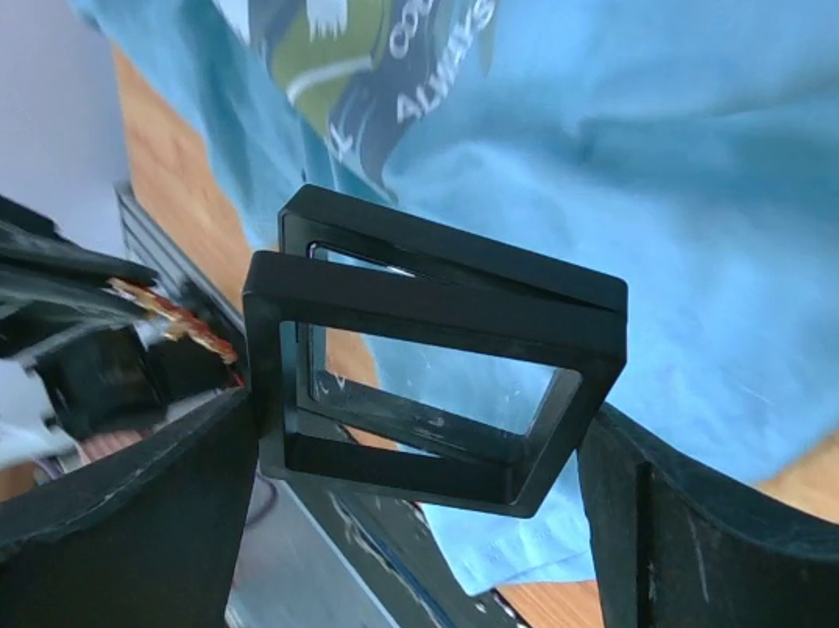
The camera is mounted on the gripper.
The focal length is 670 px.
Input: What's the distance from my viewpoint to the cloth at column 792, row 136? Reply in plain English.
Output: The camera is separated from the cloth at column 792, row 136 by 17.3 cm.
Input: Does the black-framed square at column 467, row 295 fit in 3.5 cm of space side to side?
Output: no
Input: Estimate the true distance between the cloth at column 792, row 136 and the black-framed square at column 467, row 295. Reply in plain English.
Output: The black-framed square at column 467, row 295 lies at a distance from the cloth at column 792, row 136 of about 11.4 cm.
Input: distance camera the black-framed square at column 467, row 295
Reply in plain English.
Output: From the lens, the black-framed square at column 467, row 295 is about 11.3 cm away.
